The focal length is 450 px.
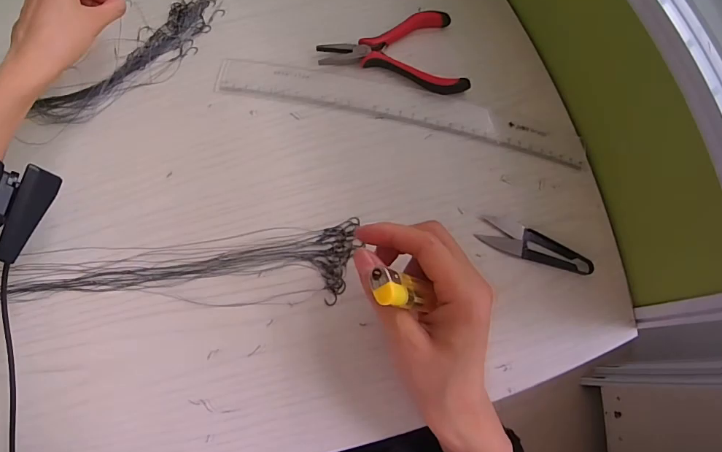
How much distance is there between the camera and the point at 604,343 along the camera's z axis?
31.3 cm

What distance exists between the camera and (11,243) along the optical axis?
0.755ft

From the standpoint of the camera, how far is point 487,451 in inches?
9.86

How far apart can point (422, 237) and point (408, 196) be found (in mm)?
82

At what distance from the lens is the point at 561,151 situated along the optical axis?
346 mm

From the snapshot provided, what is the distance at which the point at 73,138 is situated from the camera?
0.310 metres

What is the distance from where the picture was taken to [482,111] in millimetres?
347

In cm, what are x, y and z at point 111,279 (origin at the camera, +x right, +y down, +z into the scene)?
(-17.9, 3.7, 28.6)

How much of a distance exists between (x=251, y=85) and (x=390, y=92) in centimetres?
10.8

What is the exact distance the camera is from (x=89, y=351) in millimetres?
271

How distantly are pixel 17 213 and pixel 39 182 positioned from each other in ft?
0.087

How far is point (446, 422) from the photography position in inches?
9.47

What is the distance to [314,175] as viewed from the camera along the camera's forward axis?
0.320 metres

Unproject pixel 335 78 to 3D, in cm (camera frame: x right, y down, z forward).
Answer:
(-1.7, -11.4, 33.7)

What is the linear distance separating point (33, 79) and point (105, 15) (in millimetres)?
74

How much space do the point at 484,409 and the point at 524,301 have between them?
93mm

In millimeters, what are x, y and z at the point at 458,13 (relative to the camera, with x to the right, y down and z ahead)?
(96, -192, 371)
